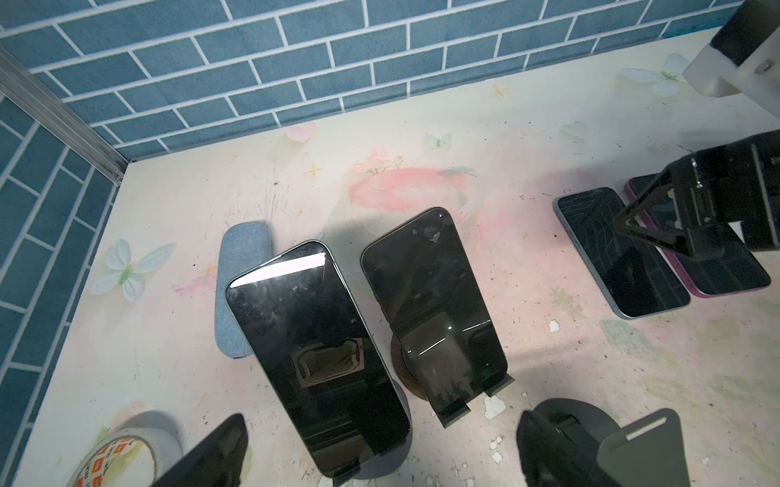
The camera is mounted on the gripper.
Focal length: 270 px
> After mirroring the image top-to-bottom, which would appear higher, the tape roll or the dark phone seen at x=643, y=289?
The tape roll.
> Coming at the dark phone from the side opposite the tape roll: is that the right or left in the camera image?
Right.
> Sideways bump of the dark phone with the gripper: leading edge is right or left, camera view?
Right.
> Which of the tape roll or the dark phone sits with a smaller gap to the image's lower border?
The tape roll.
> For someone standing behind the camera and looking the same way, is the tape roll to their right or left?
Left.
